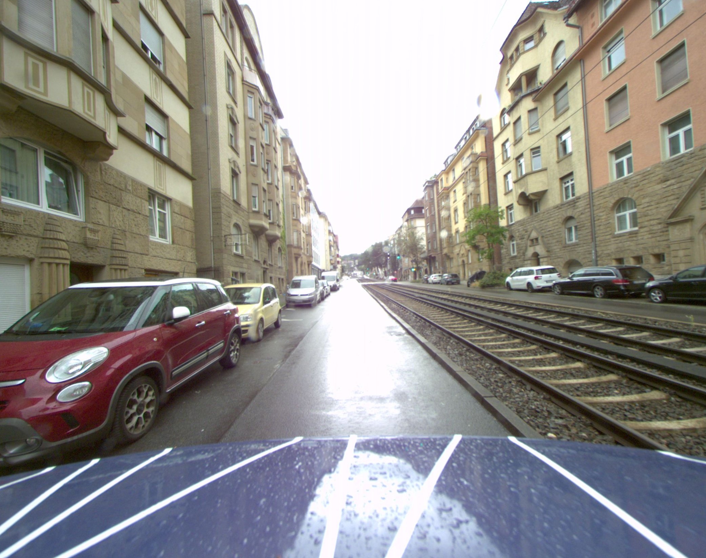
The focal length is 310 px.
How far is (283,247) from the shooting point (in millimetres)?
30206

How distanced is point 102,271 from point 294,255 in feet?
92.3

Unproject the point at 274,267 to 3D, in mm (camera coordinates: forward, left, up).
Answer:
(26913, 6788, 971)

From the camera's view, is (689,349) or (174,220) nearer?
(689,349)

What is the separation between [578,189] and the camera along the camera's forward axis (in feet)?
71.5

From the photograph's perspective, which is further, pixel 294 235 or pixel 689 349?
pixel 294 235

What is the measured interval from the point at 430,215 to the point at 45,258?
5754cm

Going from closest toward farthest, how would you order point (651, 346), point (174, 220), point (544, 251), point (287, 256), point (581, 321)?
point (651, 346)
point (581, 321)
point (174, 220)
point (544, 251)
point (287, 256)

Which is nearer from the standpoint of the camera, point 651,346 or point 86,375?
point 86,375

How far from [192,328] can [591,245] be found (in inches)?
980

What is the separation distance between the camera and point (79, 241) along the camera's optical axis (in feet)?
25.5

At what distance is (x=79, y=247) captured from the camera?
7766mm

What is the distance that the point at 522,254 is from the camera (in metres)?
29.4

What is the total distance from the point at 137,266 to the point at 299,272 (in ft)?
96.5

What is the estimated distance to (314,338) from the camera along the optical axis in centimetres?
869

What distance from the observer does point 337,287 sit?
37.2 metres

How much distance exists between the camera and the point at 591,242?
20.8m

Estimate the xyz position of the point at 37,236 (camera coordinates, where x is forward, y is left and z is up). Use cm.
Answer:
(676, 686, 92)

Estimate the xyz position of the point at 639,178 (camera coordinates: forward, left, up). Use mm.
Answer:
(17151, -15950, 5576)

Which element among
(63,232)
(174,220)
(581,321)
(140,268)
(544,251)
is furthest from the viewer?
(544,251)

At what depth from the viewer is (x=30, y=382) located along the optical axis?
252 cm

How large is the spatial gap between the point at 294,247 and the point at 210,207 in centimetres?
2005

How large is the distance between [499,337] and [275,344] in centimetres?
590
